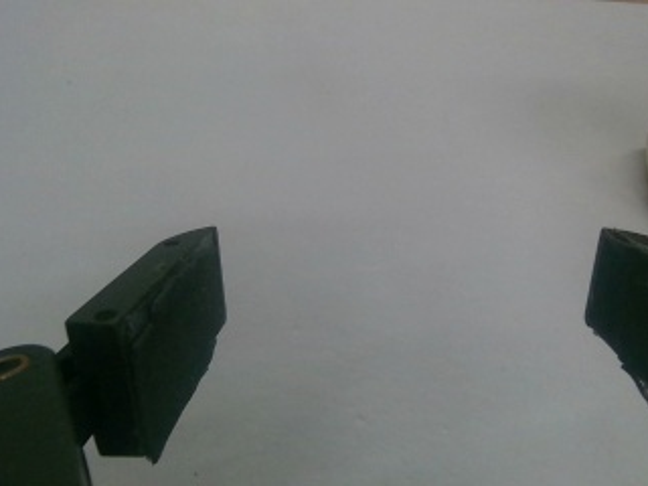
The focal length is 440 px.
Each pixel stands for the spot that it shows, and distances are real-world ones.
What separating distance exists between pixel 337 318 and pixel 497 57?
0.801ft

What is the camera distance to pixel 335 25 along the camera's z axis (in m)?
0.299

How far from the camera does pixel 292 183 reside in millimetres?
198

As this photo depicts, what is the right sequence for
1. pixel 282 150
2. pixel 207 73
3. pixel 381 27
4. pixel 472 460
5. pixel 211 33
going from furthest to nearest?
pixel 381 27 > pixel 211 33 > pixel 207 73 > pixel 282 150 > pixel 472 460

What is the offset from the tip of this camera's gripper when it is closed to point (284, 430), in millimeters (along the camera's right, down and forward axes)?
(-31, 53, 21)

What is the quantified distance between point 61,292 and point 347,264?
0.098 m

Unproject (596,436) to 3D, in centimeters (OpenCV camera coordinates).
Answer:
(9.1, 6.4, 13.8)

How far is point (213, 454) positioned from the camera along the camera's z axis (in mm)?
125

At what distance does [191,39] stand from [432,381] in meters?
0.234

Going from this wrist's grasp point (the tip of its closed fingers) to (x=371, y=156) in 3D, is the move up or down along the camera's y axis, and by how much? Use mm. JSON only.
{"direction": "up", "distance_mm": 45}

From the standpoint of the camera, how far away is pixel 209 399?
13.5 cm

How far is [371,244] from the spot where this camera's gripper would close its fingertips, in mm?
71

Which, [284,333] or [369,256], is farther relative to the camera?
[369,256]

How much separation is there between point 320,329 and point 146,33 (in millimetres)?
212

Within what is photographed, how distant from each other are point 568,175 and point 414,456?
0.175 metres

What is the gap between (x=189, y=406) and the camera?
133 mm

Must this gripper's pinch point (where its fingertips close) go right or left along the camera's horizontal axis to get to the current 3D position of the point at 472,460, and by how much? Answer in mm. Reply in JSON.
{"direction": "right", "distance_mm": 26}

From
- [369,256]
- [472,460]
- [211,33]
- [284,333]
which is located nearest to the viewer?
[472,460]

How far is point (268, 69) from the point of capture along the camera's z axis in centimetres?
25.3

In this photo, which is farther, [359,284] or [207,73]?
[207,73]

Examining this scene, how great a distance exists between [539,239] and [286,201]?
116 millimetres

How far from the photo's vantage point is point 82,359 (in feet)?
0.208

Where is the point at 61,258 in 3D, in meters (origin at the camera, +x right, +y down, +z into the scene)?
(-0.091, 0.005, 0.161)

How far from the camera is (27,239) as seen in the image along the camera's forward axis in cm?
16.5

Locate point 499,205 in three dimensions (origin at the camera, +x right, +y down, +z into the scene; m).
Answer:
(0.084, -0.018, 0.205)

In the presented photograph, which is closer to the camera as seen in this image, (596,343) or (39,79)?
(596,343)

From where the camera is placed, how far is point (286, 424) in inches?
5.21
